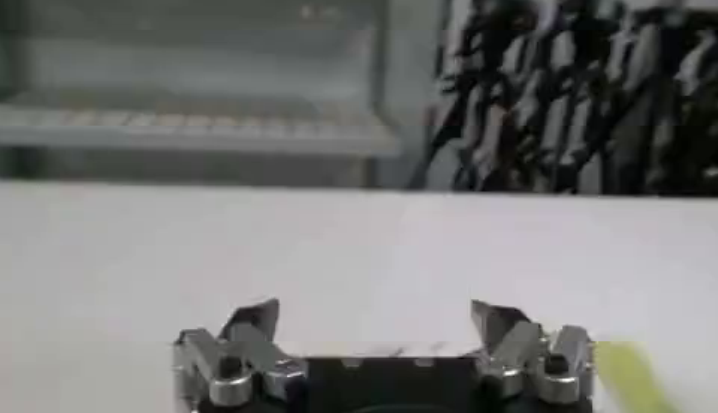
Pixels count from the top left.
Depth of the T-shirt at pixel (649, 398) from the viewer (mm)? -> Around 337 mm
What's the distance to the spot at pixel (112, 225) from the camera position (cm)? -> Around 48.2 cm
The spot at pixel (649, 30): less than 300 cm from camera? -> Yes
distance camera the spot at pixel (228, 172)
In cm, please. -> Around 137.5 cm
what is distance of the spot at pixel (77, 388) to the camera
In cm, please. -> Around 29.3 cm
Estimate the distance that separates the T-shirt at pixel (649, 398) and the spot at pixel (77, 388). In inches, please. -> Around 14.4 in
